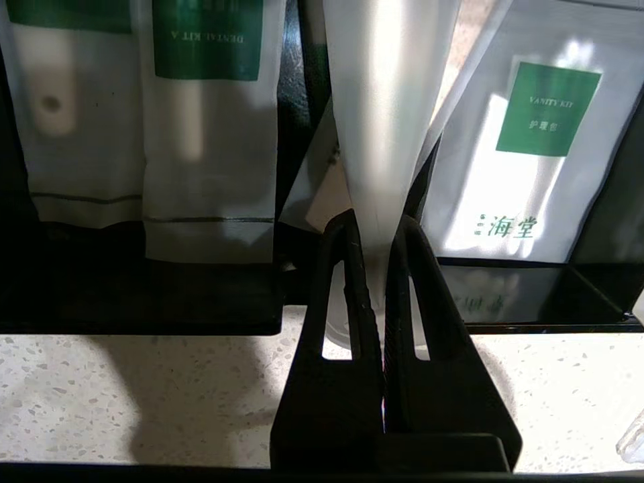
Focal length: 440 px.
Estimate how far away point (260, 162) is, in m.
0.137
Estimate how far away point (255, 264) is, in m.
0.152
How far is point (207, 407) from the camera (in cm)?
21.6
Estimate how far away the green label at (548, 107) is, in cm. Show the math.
Physical span ≈ 2.8 cm
Edge pixels: (536, 155), (559, 68)
Span in pixels = √((559 − 536)² + (155 − 68)²) = 90 px
Depth = focal length × physical span / span in pixels = 440 × 2.8 / 90 = 13.7 cm
